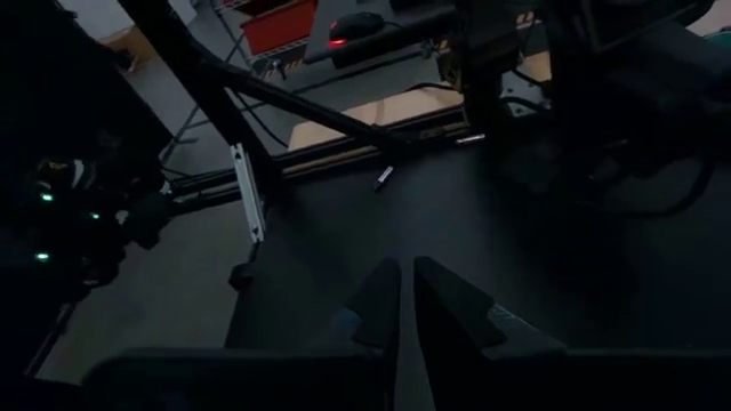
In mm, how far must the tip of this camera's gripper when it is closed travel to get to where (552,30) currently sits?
254

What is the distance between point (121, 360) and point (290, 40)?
269.7 cm

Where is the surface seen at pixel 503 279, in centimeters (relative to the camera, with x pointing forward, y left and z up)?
(39.0, -14.2, -7.7)

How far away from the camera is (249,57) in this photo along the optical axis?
2.615 meters

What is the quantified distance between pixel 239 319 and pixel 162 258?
1.800m

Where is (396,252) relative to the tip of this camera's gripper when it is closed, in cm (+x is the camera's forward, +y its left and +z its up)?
(35.0, -2.5, -3.9)

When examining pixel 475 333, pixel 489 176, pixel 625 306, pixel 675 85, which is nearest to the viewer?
pixel 475 333

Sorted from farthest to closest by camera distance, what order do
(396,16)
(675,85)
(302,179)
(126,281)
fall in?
(126,281), (396,16), (302,179), (675,85)

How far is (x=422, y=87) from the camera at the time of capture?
692 mm

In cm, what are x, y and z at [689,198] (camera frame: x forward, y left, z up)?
(38.0, -33.3, 0.8)

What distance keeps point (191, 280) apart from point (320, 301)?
1.601 metres

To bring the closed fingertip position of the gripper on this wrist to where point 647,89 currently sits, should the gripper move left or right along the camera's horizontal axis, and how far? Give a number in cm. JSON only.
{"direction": "right", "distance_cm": 16.1}

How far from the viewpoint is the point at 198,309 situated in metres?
1.662

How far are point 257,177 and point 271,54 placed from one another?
86.65 inches

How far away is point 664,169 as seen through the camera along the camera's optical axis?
0.411 meters

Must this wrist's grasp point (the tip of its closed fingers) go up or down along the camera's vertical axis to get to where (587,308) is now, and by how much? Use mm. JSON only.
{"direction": "down", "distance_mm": 77}

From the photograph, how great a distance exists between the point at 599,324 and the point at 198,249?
6.441 feet

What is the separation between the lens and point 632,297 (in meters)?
0.335

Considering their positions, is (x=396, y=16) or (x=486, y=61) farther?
(x=396, y=16)

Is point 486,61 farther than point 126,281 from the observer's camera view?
No

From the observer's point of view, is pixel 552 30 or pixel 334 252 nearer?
pixel 552 30

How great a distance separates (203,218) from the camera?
212.0 centimetres

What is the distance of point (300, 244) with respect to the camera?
525 millimetres

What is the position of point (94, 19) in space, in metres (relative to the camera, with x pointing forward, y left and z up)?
(3.960, 2.961, 2.011)

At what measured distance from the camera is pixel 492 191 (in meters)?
0.472

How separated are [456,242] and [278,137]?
47.1 centimetres

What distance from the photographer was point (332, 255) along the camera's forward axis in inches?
19.34
